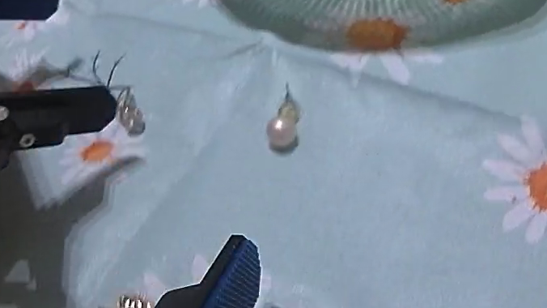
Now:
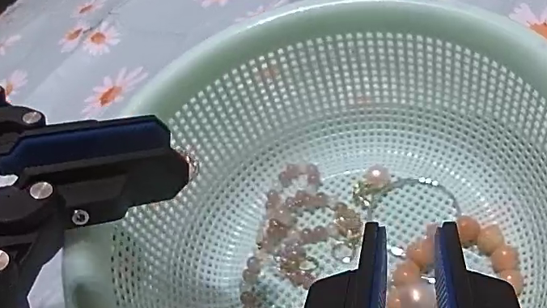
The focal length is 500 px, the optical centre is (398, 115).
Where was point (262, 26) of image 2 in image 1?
out of view
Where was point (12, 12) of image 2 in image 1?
out of view
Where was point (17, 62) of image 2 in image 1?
out of view
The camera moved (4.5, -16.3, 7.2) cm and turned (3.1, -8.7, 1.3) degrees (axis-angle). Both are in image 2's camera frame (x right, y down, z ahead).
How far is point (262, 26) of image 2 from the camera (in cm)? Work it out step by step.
In image 1: out of view, so can't triangulate
Depth by eye ≈ 22.7 cm
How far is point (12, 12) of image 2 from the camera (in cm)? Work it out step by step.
In image 1: out of view, so can't triangulate
Depth by eye ≈ 54.8 cm
